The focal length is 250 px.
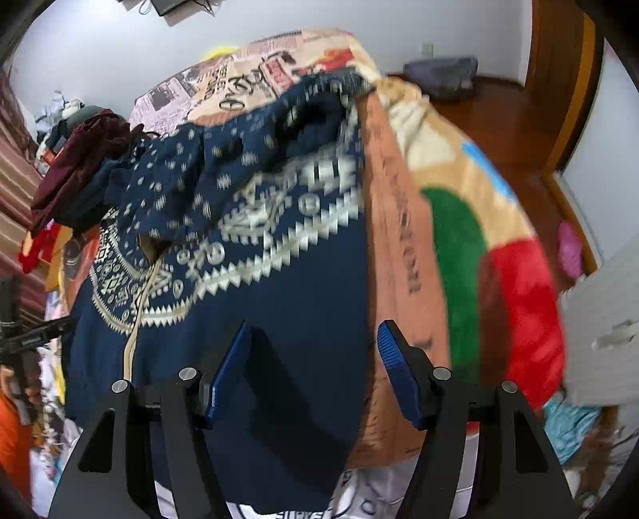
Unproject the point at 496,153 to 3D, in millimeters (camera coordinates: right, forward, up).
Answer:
(864, 833, 526)

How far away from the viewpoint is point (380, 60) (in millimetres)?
1085

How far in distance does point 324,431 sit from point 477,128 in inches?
55.61

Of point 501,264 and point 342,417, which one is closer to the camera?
point 342,417

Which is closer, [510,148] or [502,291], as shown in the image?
[502,291]

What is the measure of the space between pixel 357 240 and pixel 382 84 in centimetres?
33.1

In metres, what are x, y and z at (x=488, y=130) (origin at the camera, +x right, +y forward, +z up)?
(0.914, 0.898, 0.701)

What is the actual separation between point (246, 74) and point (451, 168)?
601mm

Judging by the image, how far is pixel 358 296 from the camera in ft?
0.411

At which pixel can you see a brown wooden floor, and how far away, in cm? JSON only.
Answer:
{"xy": [499, 120], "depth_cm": 91.5}

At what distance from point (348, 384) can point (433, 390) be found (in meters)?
0.049

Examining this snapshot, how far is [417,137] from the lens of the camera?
0.228 metres

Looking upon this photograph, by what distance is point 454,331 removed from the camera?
4.86 inches

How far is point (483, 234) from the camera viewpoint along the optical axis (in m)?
0.150

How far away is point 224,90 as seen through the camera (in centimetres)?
49.1

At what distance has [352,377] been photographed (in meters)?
0.108

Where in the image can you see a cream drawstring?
[134, 331]

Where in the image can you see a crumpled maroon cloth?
(80, 160)

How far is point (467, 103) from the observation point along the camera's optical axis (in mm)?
1008

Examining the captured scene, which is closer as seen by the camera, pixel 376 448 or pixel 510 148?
pixel 376 448
